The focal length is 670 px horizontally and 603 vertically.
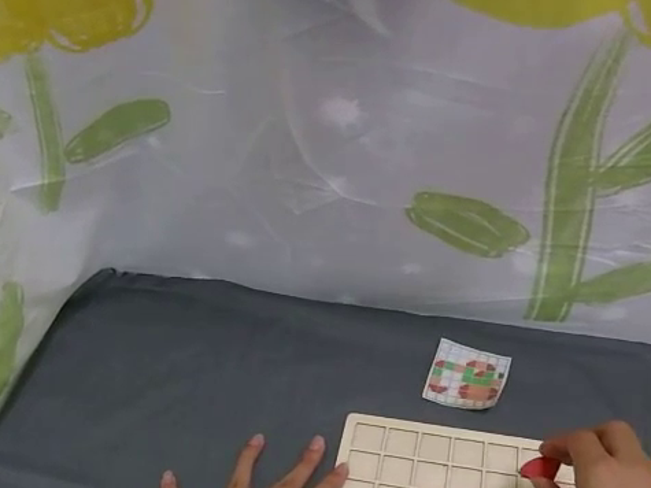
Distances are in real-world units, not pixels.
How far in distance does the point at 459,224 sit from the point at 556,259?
0.340ft

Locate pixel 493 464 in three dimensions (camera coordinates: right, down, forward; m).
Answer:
(0.146, 0.212, 0.553)

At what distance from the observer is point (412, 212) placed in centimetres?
52.8

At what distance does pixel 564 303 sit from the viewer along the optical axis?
24.44 inches

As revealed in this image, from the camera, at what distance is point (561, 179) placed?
0.48 metres

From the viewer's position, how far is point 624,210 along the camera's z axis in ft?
1.69

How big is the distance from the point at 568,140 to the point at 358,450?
329 mm

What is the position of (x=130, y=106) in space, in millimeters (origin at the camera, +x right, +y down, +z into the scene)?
(-140, -108, 505)

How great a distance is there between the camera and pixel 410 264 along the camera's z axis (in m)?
0.61

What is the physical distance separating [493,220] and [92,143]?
0.32 m

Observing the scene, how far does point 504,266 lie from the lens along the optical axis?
0.59 meters

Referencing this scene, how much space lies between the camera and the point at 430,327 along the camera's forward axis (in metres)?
0.68

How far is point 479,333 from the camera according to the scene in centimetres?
66.6

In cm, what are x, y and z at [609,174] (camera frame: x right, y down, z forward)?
(20.5, -5.5, 48.1)

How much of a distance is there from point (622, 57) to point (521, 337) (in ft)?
1.15

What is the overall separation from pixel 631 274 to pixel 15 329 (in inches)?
20.73

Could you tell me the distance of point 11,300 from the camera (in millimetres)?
543
